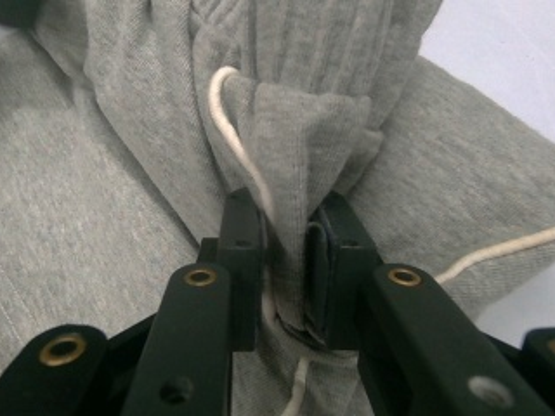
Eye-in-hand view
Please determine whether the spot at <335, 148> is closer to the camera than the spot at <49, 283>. Yes
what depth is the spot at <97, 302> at 108 mm
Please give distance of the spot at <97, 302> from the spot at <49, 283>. 18 mm
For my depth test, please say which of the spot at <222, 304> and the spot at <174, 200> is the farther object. The spot at <174, 200>
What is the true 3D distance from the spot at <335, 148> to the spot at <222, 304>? 47 mm
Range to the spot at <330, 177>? 92 mm
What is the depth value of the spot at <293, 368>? 93 mm
